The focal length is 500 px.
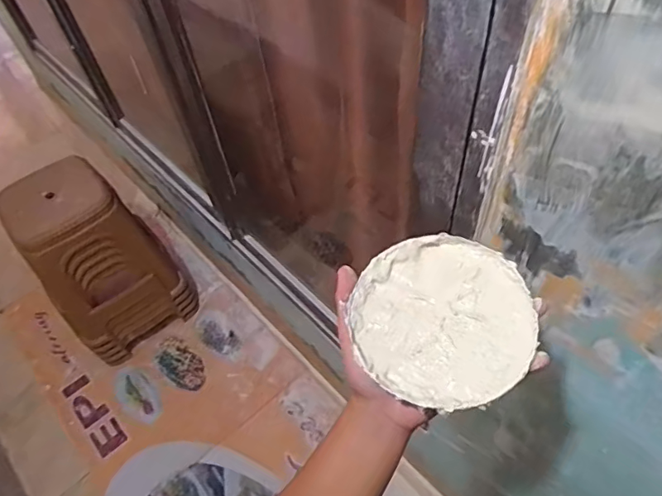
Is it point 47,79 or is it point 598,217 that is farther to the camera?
point 47,79

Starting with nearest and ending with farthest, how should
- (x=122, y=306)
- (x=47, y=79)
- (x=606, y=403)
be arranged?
(x=606, y=403)
(x=122, y=306)
(x=47, y=79)

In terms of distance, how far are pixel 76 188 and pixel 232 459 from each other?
87.3 centimetres

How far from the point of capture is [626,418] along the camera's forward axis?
56.7 cm

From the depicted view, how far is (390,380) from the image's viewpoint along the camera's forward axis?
40.7 cm

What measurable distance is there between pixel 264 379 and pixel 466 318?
1297 millimetres

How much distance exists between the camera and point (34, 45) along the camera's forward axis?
2.125 m

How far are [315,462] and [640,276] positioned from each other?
0.322 metres

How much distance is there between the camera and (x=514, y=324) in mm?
409

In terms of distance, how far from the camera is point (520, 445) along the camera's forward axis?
31.77 inches

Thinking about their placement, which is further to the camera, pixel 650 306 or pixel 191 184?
pixel 191 184

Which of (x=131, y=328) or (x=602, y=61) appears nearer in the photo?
(x=602, y=61)

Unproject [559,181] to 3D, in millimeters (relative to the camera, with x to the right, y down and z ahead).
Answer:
(201, -58, 439)

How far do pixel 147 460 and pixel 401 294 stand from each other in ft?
4.257

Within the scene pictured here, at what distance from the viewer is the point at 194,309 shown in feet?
5.761

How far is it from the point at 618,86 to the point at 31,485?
167.0 centimetres

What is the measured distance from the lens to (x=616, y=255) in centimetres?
43.8

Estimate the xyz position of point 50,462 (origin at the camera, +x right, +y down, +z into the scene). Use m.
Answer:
(-0.791, 0.608, 1.447)

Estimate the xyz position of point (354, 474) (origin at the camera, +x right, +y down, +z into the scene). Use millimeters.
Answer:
(20, 188, 418)

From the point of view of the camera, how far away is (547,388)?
0.657m

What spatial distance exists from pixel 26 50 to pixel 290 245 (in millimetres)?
1498

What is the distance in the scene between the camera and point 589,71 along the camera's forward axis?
357 millimetres

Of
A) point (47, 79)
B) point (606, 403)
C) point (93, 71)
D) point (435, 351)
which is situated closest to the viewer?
point (435, 351)
